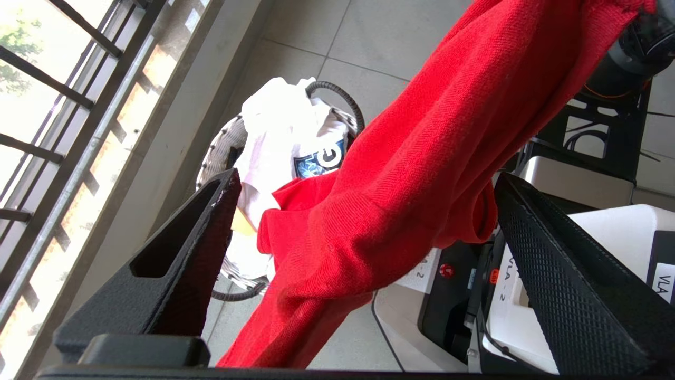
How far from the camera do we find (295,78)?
1082 mm

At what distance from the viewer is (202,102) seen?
0.967 m

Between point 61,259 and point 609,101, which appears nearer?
point 609,101

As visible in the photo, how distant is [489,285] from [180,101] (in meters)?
0.814

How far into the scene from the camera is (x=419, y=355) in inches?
25.94

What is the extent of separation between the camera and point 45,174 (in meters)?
0.700

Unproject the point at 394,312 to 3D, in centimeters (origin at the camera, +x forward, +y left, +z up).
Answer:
(67.6, -11.2, -23.2)

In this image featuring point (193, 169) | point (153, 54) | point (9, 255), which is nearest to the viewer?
point (9, 255)

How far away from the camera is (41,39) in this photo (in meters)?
0.648

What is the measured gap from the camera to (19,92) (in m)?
0.647

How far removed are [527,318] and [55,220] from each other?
89.1 centimetres

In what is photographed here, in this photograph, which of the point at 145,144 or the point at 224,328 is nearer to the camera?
the point at 145,144

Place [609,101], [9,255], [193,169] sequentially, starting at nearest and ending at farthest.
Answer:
[609,101], [9,255], [193,169]

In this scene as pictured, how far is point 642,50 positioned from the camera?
16.67 inches

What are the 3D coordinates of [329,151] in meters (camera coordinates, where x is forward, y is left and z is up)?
(0.653, 0.017, 0.084)

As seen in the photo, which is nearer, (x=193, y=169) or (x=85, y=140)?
(x=85, y=140)

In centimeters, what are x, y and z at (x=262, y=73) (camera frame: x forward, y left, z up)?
(109.4, 24.3, 39.1)

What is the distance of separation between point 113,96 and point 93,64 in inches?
3.22

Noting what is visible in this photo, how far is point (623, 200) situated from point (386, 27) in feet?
2.811

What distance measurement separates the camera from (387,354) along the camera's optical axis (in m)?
0.890

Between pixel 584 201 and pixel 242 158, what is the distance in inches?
22.46

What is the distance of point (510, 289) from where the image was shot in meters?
0.440

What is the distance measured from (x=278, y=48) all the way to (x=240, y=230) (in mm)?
710
